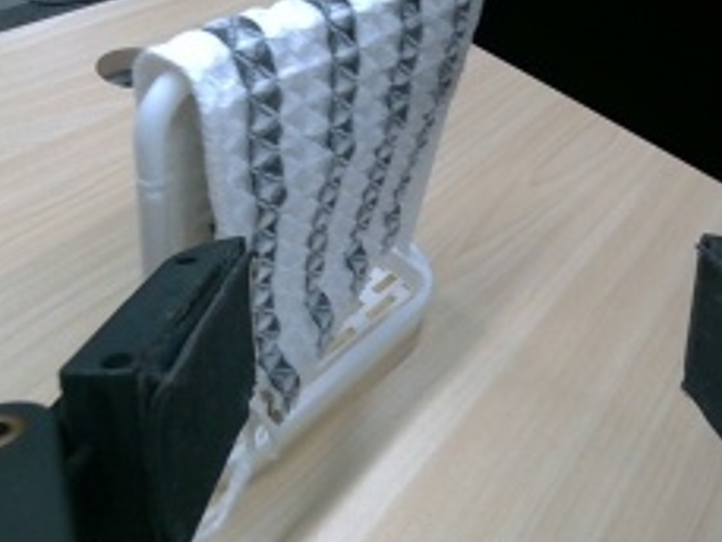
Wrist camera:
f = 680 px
### Is the camera more than 400 mm away from the spot at <55, 58>? (yes/no)
yes

### The spot at <121, 490> to the spot at <351, 256>, how far? Reply in plain English.
The Euclidean distance from the spot at <121, 490> to the spot at <351, 256> measures 213 mm.

### is the cloth at <342, 149> further away than 80 mm from cam
(yes/no)
yes

